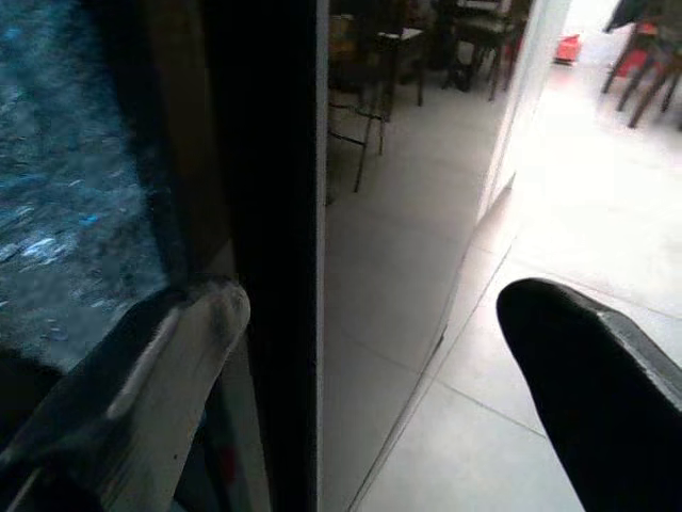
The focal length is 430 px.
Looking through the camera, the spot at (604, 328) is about 2.9 inches away.
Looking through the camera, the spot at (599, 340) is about 2.8 inches away.
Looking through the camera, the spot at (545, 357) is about 3.4 inches away.
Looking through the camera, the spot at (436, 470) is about 31.5 inches away.
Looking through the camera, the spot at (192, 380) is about 3.1 inches away.
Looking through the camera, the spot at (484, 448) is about 32.5 inches away.
